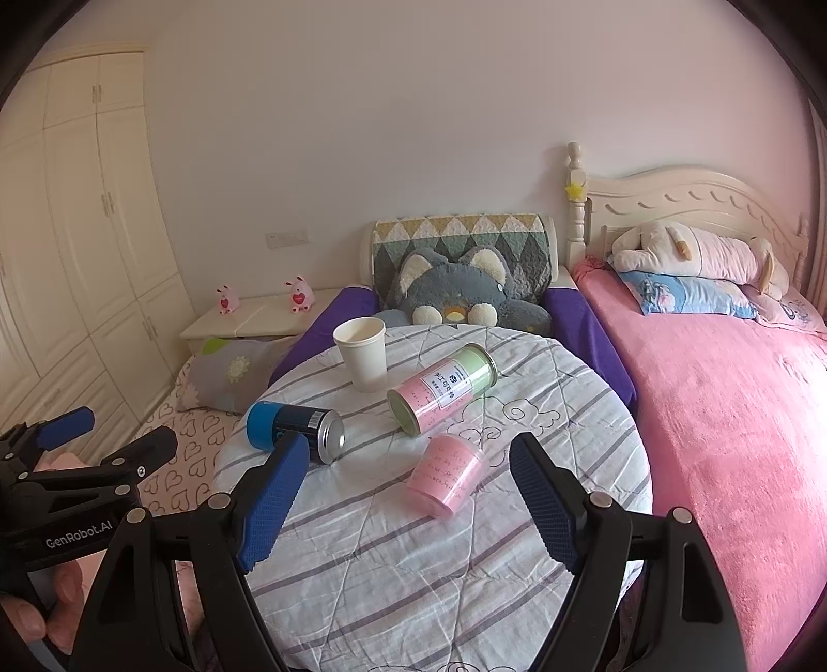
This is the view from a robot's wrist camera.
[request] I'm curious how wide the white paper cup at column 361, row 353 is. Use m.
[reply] 0.061m
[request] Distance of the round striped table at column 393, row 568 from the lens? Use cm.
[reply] 24.0cm
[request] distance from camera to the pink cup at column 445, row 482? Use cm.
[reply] 26.4cm
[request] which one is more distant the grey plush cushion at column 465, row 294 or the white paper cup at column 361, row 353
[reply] the grey plush cushion
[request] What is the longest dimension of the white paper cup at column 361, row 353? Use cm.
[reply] 10.8cm
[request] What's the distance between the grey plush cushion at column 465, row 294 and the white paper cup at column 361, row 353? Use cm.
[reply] 64.8cm
